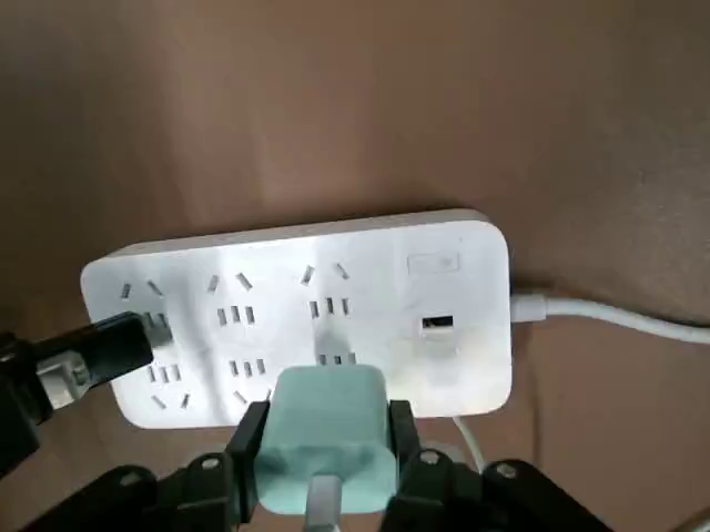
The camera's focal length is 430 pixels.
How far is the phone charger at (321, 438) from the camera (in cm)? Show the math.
True size ≈ 3.7 cm
Endpoints: (261, 441), (389, 436)
Size in pixels = √((389 − 261)² + (441 − 436)²) = 128 px
Depth = focal length × true size ÷ size in pixels = 430 × 3.7 ÷ 128 = 12.4 cm
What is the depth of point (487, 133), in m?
0.182
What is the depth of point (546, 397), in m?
0.215
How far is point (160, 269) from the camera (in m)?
0.182
